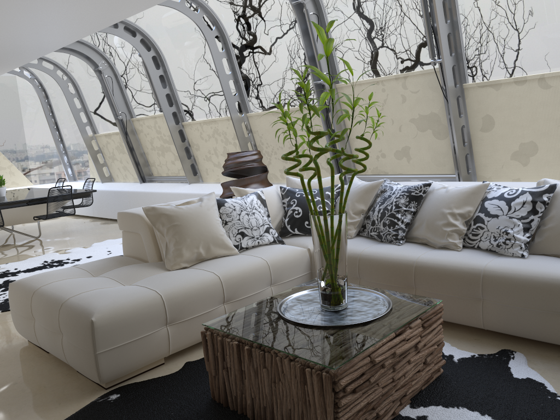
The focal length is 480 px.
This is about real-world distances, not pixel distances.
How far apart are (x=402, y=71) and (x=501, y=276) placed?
9.30 feet

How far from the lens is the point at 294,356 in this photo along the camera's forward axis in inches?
83.3

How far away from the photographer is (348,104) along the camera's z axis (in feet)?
7.70

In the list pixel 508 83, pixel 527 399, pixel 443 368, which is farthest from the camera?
pixel 508 83

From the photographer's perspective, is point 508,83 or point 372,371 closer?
point 372,371

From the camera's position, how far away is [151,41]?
24.2 ft

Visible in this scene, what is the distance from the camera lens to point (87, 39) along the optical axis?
799 cm

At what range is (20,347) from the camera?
3511mm

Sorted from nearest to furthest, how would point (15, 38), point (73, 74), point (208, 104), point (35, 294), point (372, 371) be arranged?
point (372, 371) < point (35, 294) < point (15, 38) < point (208, 104) < point (73, 74)

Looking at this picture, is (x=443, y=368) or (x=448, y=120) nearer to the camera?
(x=443, y=368)

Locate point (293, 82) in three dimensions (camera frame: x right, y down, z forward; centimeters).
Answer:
(17, -160, 607)

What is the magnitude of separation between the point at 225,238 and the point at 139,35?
15.9 feet

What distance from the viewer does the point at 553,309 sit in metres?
2.73

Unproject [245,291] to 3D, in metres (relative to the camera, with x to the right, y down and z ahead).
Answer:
(-0.24, 0.57, 3.43)

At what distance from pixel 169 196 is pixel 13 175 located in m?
5.10

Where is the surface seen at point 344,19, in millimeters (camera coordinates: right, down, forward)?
(694, -2054, 5241)

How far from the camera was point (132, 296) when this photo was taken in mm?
2915

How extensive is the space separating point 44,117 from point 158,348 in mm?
9623

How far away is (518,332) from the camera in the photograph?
9.51ft

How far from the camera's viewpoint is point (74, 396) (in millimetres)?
2740

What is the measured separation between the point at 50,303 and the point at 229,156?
3210mm

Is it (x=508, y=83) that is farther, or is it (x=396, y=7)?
(x=396, y=7)

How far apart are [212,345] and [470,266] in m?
1.70
